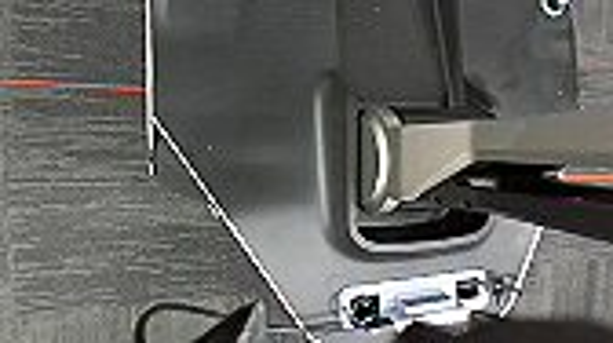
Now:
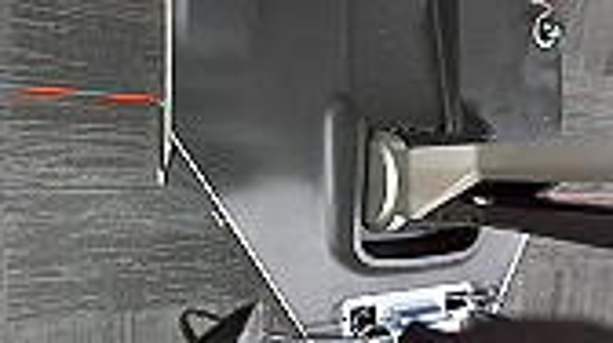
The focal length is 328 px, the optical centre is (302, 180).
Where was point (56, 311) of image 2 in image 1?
[63, 305]
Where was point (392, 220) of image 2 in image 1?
[384, 202]
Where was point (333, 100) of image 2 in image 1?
[322, 77]
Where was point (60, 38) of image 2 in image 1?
[57, 33]
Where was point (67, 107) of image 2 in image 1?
[67, 100]
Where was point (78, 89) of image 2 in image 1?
[77, 82]
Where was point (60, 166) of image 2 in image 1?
[61, 158]
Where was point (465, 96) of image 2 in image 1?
[466, 71]
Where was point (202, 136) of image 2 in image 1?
[186, 120]
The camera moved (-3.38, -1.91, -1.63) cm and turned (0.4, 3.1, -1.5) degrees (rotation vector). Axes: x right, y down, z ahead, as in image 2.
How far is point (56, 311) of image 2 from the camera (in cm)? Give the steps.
Same point in image 1: (63, 305)
Lens distortion: small
With the camera's turn undone = (63, 305) rotated by (-0.4, -3.1, 1.5) degrees = (31, 306)
Disparity in x = 31 − 56 = -25 px
Pixels from centre = 31 − 302 = -271 px
Depth = (focal length × move right − pixels from centre × move ahead) / disparity = (328 × (-3.38) − (-271) × (-1.63)) / (-25) = (-1108.64 − 441.73) / (-25) = -1550.37 / (-25) = 62.0 cm
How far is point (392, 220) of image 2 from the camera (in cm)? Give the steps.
Same point in image 1: (384, 202)
Lens distortion: small
With the camera's turn undone = (384, 202) rotated by (-0.4, -3.1, 1.5) degrees = (365, 206)
Disparity in x = 365 − 392 = -27 px
Pixels from centre = 365 − 302 = 63 px
Depth = (focal length × move right − pixels from centre × move ahead) / disparity = (328 × (-3.38) − 63 × (-1.63)) / (-27) = (-1108.64 − (-102.69)) / (-27) = -1005.95 / (-27) = 37.3 cm
